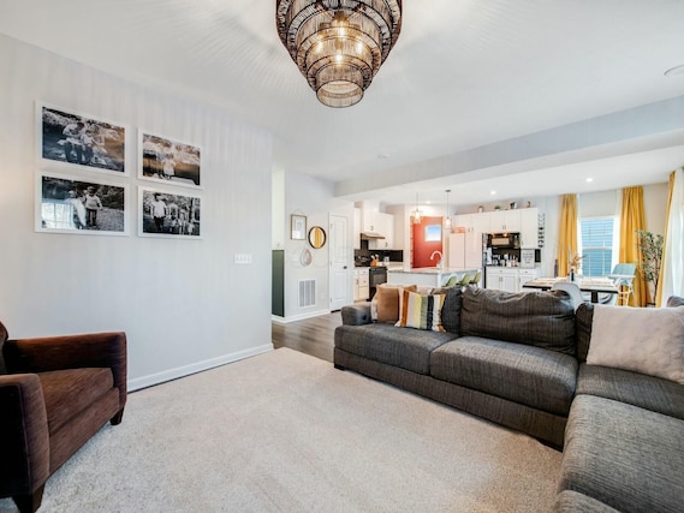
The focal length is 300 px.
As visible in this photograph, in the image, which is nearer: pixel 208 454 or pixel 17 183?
pixel 208 454

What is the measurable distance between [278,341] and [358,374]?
1536 mm

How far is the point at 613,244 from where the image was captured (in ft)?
21.2

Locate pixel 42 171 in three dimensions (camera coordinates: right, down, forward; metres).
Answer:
(-2.21, -0.63, 2.24)

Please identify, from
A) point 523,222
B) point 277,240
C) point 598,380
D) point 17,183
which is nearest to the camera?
point 598,380

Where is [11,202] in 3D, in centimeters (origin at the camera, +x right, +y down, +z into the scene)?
(-233, -38, 214)

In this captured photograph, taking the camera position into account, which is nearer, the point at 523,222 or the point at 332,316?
the point at 332,316

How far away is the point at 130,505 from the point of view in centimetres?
145

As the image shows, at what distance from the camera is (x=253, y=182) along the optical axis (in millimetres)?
3573

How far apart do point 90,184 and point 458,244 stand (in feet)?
25.5

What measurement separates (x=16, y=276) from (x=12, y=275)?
20 millimetres

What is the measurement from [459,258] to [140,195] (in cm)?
745

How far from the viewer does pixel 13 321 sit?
2153 millimetres

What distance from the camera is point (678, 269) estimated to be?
4571mm

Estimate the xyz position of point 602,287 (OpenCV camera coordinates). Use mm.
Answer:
(3426, 410, 3887)

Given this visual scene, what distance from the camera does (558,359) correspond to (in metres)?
2.10

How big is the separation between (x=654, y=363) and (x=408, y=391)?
1.63 metres

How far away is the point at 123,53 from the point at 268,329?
9.60 ft

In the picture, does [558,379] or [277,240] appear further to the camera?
[277,240]

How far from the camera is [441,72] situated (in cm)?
242

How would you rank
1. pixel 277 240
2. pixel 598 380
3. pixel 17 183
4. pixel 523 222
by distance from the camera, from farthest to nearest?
pixel 523 222
pixel 277 240
pixel 17 183
pixel 598 380

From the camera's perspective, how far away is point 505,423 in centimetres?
202

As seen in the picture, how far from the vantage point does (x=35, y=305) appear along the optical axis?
2.23 meters
